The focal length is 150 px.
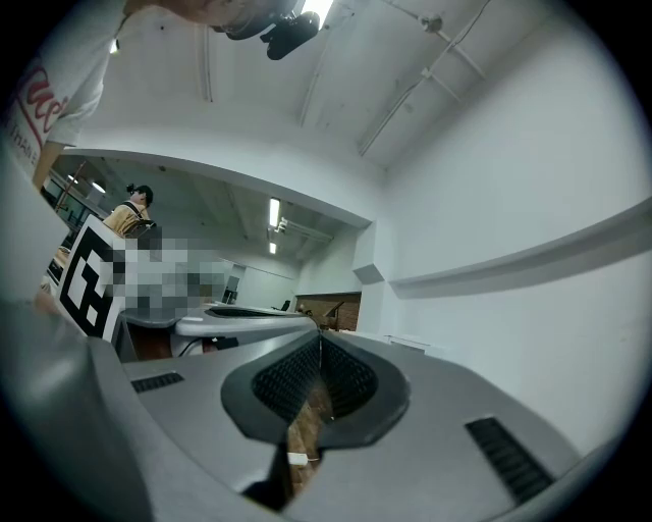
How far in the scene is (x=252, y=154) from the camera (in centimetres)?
137.4

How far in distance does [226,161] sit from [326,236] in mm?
2781

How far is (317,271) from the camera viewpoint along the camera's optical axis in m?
4.270

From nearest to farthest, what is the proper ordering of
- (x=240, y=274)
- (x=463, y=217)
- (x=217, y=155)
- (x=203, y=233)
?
(x=463, y=217) < (x=217, y=155) < (x=203, y=233) < (x=240, y=274)

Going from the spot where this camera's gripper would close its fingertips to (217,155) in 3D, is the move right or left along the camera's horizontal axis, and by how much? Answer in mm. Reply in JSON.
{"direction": "left", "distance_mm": 1099}

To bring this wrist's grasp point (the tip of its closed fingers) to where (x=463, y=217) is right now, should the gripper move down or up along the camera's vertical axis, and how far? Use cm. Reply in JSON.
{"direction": "up", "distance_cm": 31.7}

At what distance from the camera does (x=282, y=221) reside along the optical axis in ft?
11.606

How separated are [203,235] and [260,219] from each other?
104.83 inches

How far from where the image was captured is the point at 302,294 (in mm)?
5109

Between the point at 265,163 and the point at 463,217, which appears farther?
the point at 265,163

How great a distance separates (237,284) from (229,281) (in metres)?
0.544

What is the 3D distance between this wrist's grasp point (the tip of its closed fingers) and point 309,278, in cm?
482.3

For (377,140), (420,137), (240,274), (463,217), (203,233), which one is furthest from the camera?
(240,274)

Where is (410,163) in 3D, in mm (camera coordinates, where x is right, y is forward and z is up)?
(1012, 1508, 1096)

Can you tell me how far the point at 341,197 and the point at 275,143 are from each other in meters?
1.014

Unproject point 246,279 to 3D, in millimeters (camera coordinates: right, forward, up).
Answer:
(-3188, 5867, -943)

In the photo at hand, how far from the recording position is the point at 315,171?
1578 mm

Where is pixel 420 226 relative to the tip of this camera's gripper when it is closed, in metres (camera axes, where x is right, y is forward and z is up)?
(0.841, 1.087, 0.313)

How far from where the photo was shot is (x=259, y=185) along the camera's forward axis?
1.421 m

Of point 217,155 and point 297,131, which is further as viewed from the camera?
point 297,131

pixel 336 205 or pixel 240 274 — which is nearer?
pixel 336 205

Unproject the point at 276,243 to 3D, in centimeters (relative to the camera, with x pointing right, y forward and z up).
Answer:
(-175.1, 553.0, 50.7)

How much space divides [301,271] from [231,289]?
10.144ft

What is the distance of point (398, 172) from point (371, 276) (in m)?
1.359

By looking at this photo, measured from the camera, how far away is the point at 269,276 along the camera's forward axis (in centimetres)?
623.2

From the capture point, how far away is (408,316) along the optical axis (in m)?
1.228

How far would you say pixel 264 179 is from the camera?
4.443 feet
